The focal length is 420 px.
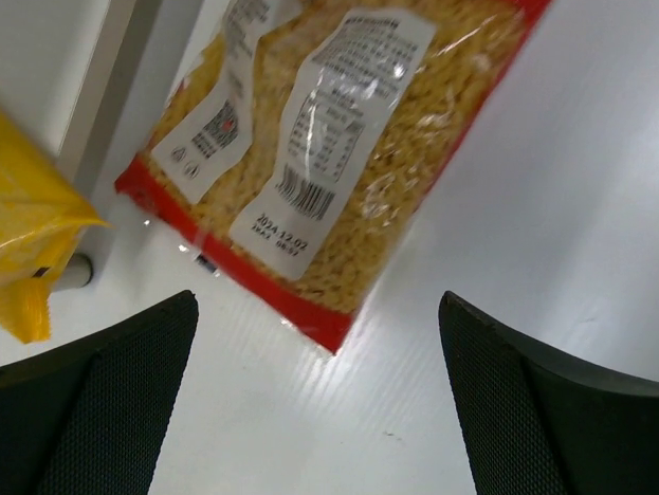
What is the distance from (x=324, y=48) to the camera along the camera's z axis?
0.617 ft

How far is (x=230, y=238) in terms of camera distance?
0.227m

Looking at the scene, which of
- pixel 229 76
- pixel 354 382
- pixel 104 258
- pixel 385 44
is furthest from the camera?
pixel 104 258

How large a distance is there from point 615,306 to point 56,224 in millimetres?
287

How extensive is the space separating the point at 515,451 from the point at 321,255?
146mm

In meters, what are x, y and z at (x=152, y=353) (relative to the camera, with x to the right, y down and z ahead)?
(-0.048, 0.029, 0.113)

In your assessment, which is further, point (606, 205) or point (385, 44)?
point (606, 205)

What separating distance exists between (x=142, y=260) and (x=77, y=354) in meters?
0.218

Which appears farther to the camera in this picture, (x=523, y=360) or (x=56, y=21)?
(x=56, y=21)

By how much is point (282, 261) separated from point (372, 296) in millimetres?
66

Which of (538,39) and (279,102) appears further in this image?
(538,39)

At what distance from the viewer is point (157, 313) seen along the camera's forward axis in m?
0.119

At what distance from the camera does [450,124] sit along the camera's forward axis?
20.0 centimetres

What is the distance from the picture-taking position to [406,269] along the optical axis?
0.250 meters

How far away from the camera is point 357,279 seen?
8.98 inches

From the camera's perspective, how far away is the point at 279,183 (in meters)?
0.209

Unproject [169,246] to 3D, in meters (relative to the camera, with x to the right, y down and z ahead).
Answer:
(-0.110, 0.000, 0.286)

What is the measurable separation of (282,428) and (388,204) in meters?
0.168

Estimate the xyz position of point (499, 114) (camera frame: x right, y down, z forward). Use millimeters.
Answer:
(96, -75, 233)

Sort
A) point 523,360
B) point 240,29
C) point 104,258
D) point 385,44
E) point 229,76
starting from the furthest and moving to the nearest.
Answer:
1. point 104,258
2. point 229,76
3. point 240,29
4. point 385,44
5. point 523,360

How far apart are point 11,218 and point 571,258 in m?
0.283

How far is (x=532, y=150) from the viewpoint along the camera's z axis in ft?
0.754

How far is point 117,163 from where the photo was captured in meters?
0.290
